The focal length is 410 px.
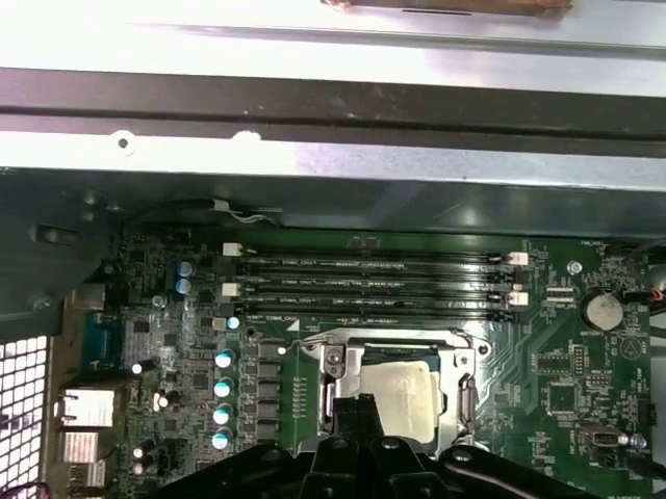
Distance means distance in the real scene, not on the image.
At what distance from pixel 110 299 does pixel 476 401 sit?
20.0cm

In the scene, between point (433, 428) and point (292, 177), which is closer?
point (292, 177)

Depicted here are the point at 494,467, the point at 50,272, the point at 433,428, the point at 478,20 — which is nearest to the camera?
the point at 494,467

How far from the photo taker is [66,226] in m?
0.147

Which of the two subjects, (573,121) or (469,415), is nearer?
(573,121)

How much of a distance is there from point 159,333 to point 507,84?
25.7 centimetres

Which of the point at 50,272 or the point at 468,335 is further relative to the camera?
the point at 468,335

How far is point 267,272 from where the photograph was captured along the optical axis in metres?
0.222

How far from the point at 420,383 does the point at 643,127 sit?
16.5cm

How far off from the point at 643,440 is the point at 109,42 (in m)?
0.388

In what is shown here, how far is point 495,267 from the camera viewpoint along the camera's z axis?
22.4cm

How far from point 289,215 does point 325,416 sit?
105 millimetres

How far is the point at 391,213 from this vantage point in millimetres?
175

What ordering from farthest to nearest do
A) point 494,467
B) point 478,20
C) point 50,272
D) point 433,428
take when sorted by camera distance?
point 478,20 > point 433,428 > point 50,272 > point 494,467

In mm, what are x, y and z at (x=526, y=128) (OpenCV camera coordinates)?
(37, -24, 77)

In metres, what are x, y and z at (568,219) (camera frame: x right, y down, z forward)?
(0.102, -0.015, 0.176)

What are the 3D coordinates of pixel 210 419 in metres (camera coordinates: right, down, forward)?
(-0.064, 0.088, 0.218)

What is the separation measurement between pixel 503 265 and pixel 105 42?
27.2cm

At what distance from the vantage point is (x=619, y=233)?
205mm

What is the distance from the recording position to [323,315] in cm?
22.2

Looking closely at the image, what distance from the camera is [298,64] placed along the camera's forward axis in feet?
0.844

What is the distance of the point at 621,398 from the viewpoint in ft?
0.743

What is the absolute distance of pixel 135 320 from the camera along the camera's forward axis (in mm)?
220
